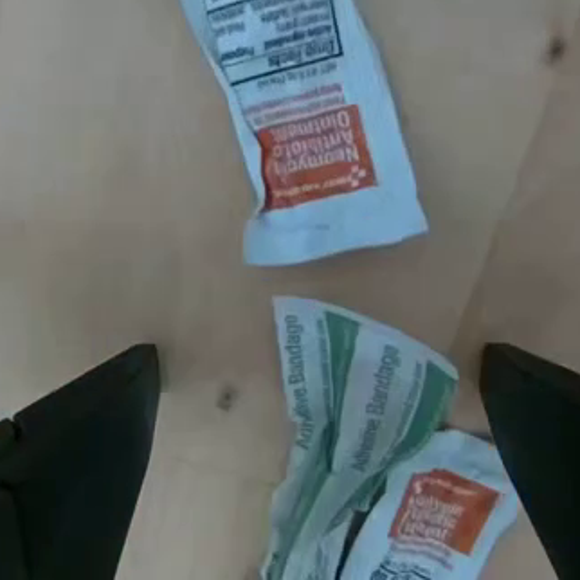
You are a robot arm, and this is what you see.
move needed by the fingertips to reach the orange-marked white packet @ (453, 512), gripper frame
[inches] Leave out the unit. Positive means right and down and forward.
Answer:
[1.0, 1.1, -0.4]
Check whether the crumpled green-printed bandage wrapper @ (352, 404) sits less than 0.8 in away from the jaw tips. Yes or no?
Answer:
yes
